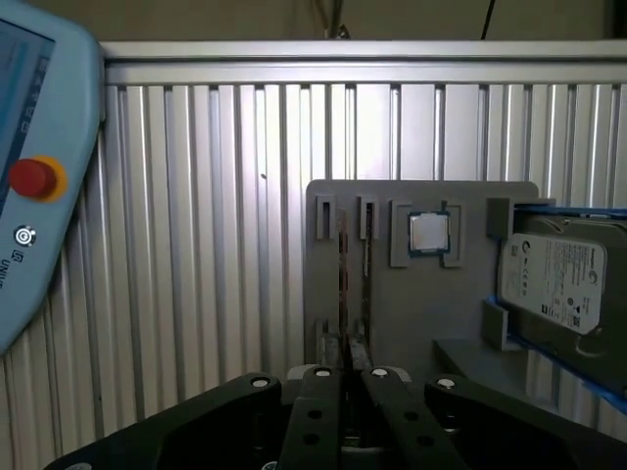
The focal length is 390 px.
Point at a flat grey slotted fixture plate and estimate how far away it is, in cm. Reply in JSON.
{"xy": [421, 322], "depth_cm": 34.7}
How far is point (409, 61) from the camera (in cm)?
33.7
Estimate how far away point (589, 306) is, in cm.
23.4
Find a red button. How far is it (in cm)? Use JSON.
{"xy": [34, 176], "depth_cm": 28.8}
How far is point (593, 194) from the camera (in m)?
0.35
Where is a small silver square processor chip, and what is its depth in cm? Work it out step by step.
Position in the image: (429, 232)
Endpoints: (428, 212), (428, 253)
Size in pixels = 253 - 212 = 41 px
Physical size ≈ 3.5 cm
Depth = focal length · physical size / size in pixels = 390 · 3.5 / 41 = 33.3 cm
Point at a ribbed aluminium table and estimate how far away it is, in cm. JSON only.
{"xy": [197, 197], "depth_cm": 34.2}
